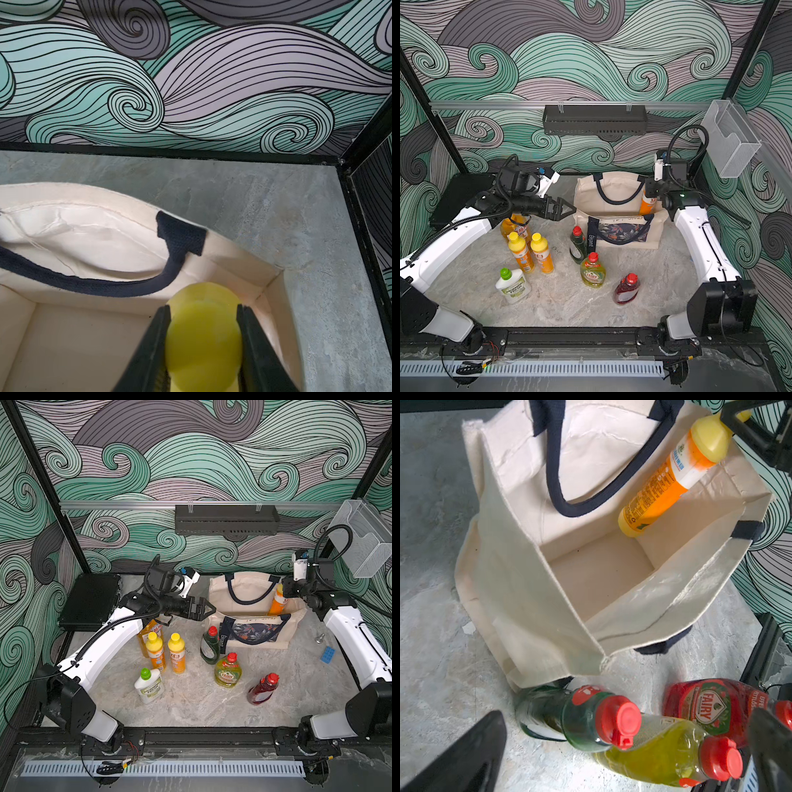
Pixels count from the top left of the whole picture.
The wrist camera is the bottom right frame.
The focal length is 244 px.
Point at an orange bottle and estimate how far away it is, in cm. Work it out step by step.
Pixel: (659, 496)
Edge pixels: (628, 536), (723, 424)
Size in the image = √((723 − 628)² + (536 − 424)²) = 147 px
True size ≈ 20.8 cm
Distance from the camera = focal length × true size ÷ size in the image = 244 × 20.8 ÷ 147 = 34.5 cm
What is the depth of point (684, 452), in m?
0.304
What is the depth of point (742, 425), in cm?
26.6
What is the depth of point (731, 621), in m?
0.606
